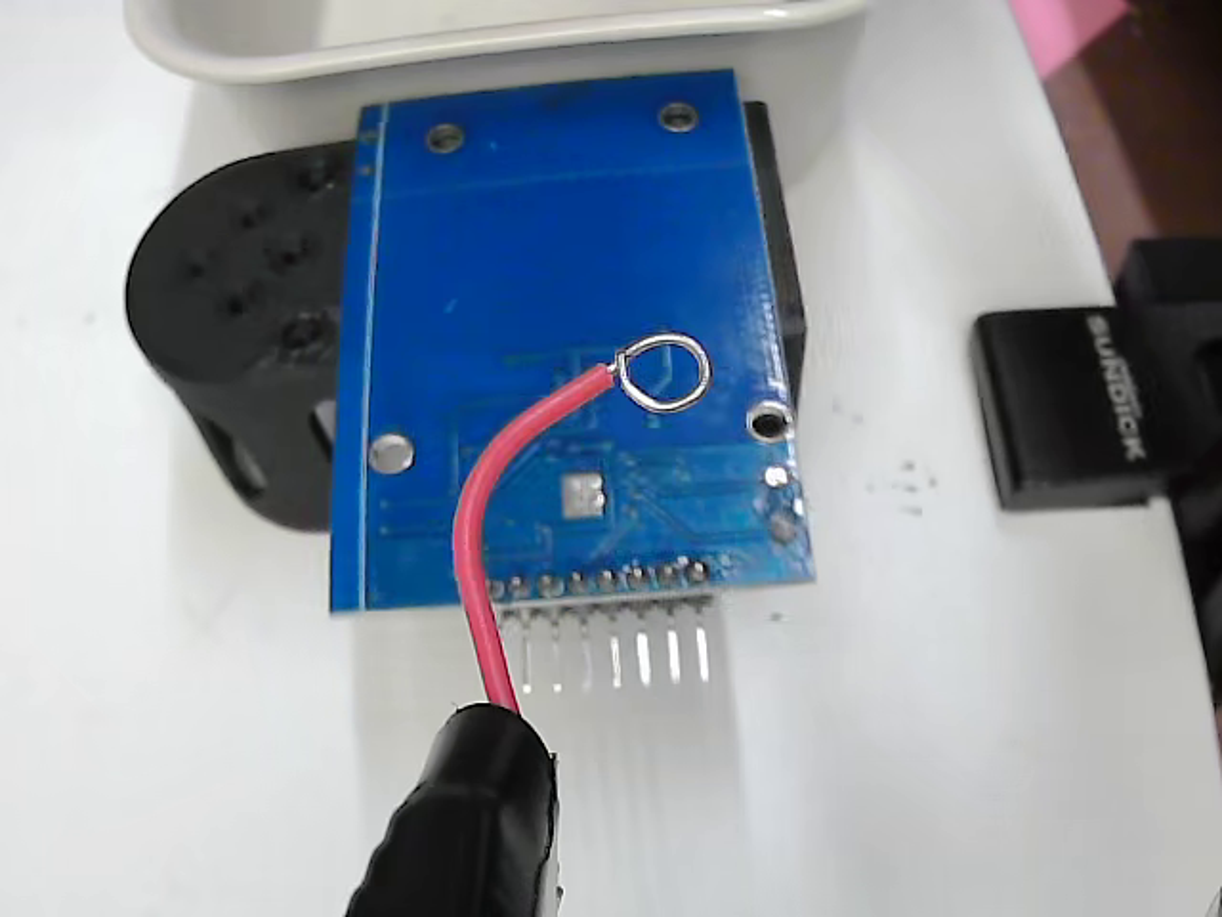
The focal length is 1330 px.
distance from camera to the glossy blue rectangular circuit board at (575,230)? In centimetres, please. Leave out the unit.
27.2
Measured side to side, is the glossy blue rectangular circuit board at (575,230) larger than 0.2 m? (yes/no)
No
